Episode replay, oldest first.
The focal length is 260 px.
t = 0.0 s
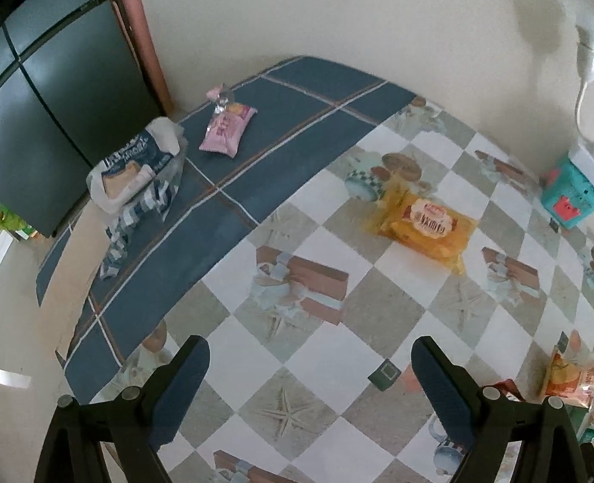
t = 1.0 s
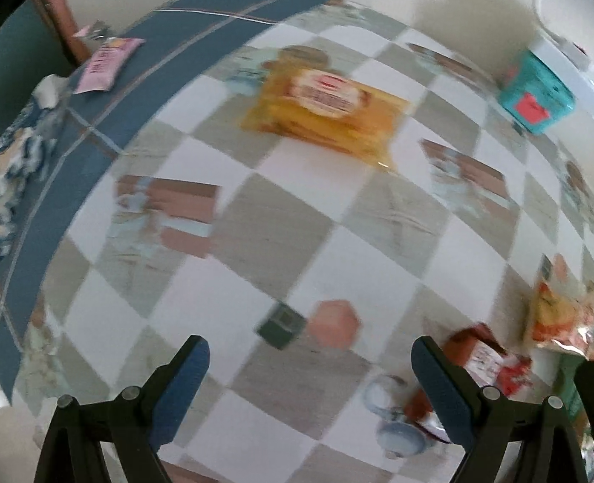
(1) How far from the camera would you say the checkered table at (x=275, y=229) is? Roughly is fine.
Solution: 16 cm
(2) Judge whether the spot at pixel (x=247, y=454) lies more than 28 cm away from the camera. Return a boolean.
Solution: False
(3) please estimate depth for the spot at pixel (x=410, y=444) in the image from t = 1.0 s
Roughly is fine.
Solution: 12 cm
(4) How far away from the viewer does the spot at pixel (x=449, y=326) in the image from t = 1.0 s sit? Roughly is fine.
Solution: 15 cm
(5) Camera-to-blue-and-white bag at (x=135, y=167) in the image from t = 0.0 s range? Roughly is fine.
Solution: 29 cm
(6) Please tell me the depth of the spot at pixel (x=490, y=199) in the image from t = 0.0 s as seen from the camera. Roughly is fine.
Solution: 27 cm
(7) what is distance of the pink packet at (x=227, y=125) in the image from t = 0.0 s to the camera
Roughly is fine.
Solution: 31 cm
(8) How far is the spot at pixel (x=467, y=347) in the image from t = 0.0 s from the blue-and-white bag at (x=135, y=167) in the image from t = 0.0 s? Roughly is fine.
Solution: 44 cm
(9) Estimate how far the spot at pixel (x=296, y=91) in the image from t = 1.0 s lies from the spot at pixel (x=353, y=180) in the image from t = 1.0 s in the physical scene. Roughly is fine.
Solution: 7 cm
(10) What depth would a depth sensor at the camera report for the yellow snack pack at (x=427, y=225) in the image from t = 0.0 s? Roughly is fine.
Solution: 21 cm
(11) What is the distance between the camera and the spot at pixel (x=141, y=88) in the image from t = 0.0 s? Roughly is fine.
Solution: 91 cm
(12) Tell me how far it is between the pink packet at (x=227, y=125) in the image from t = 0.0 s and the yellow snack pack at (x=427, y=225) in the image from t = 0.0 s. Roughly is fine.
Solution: 27 cm
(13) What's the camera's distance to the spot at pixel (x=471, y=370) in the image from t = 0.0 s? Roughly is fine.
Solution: 18 cm
